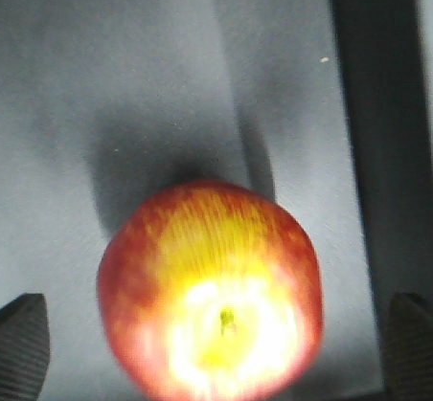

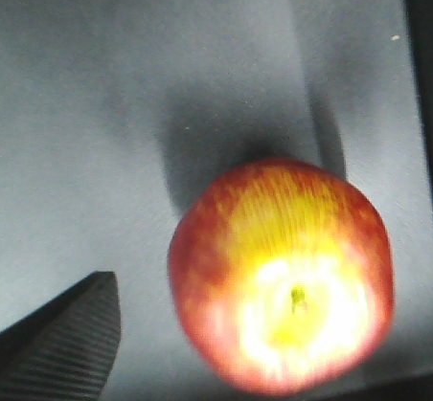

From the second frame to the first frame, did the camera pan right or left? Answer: right
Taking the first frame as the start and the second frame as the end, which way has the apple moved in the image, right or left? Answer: right
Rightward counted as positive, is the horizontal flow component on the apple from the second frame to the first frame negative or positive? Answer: negative
